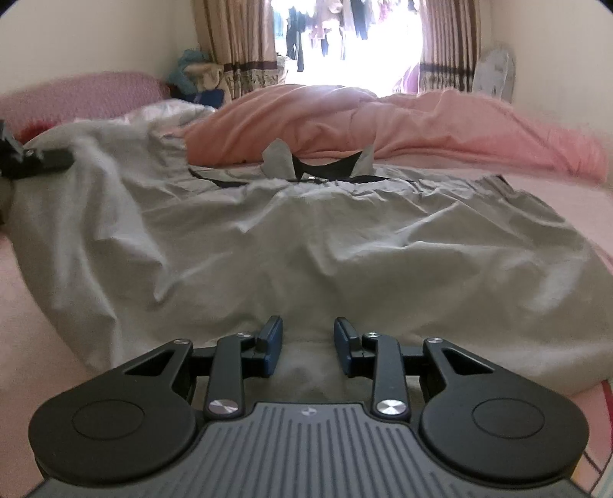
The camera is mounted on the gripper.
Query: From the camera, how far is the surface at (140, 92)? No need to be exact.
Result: 135 centimeters
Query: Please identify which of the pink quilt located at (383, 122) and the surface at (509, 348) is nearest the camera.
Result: the surface at (509, 348)
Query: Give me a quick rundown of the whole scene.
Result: A grey garment with a dark neckline is spread out on a bed with pink bedding, and black gripper parts show at the bottom and left edges. Behind it are a rumpled pink cover and a bright window with clothes hanging in it.
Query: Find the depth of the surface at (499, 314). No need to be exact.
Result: 14 centimeters
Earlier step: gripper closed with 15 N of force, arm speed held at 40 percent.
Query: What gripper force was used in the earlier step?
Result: 15 N
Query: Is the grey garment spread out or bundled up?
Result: It's spread out across the bed, with some wrinkles and its left side raised.
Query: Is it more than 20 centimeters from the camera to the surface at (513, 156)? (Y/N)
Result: Y
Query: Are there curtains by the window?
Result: Yes, there are curtains on both sides of the window.
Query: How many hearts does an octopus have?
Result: An octopus has three hearts.
